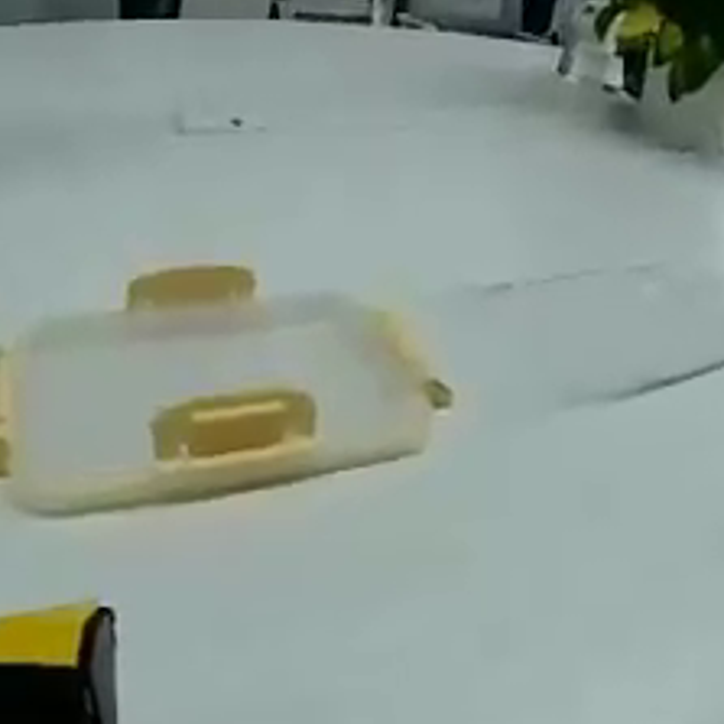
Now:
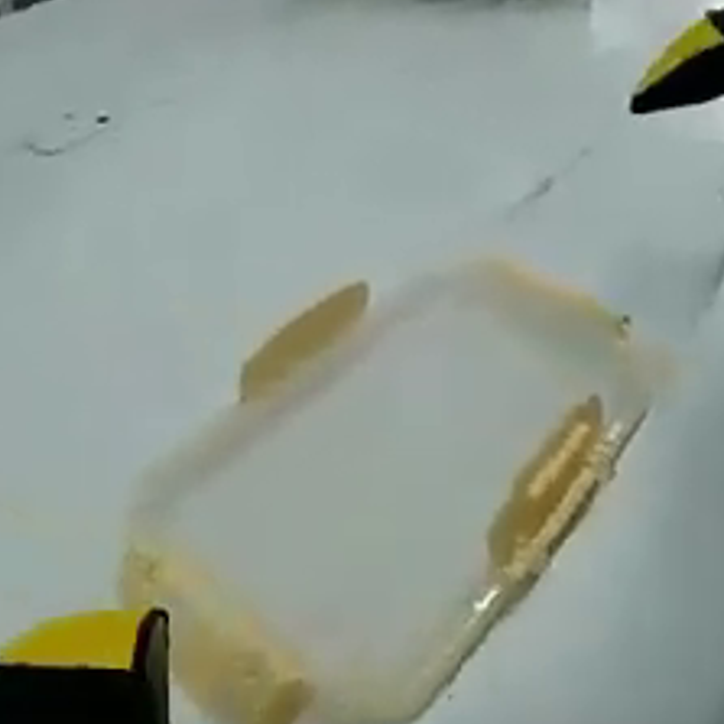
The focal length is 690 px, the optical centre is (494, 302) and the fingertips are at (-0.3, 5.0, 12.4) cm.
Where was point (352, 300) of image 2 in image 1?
[232, 279]
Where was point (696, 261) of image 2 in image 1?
[578, 388]
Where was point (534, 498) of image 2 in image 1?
[198, 422]
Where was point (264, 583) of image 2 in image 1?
[47, 406]
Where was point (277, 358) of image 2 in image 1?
[159, 292]
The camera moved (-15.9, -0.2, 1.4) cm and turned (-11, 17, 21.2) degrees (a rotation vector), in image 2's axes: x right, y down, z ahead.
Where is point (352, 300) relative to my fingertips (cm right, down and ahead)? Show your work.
Same point in image 1: (232, 279)
Lens distortion: small
With the camera's turn undone = (232, 279) rotated by (11, -17, -21.2) degrees = (-57, 289)
Disparity in x = -57 - 352 = -409 px
Pixels from centre = -57 - 494 = -551 px
Depth = (focal length · move right - pixels from centre · move ahead) / disparity = (690 · (-15.9) - (-551) · 1.4) / (-409) = (-10971 - (-771.4)) / (-409) = -10199.6 / (-409) = 24.9 cm
Right of the camera = (x - centre x) · depth / focal length = (352 - 494) · 24.9 / 690 = -5.1 cm
Down from the camera = (y - centre y) · depth / focal length = (300 - 302) · 24.9 / 690 = -0.1 cm
Offset = (right, down, depth) - fingertips = (-5.1, -0.1, 24.9) - (-0.3, 5.0, 12.4) = (-4.8, -5.1, 12.5) cm
Between the fingers? no
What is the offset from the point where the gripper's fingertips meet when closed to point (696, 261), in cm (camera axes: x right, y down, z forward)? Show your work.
Same point in image 1: (578, 388)
Lens distortion: small
With the camera's turn undone = (578, 388) rotated by (11, -17, -21.2) degrees = (377, 259)
Disparity in x = 377 - 696 = -319 px
Pixels from centre = 377 - 494 = -117 px
Depth = (focal length · move right - pixels from centre · move ahead) / disparity = (690 · (-15.9) - (-117) · 1.4) / (-319) = (-10971 - (-163.8)) / (-319) = -10807.2 / (-319) = 33.9 cm
Right of the camera ≈ 10.3 cm
Down from the camera ≈ -2.1 cm
Offset = (right, down, depth) - fingertips = (10.3, -2.1, 33.9) - (-0.3, 5.0, 12.4) = (10.6, -7.1, 21.5) cm
Between the fingers? no
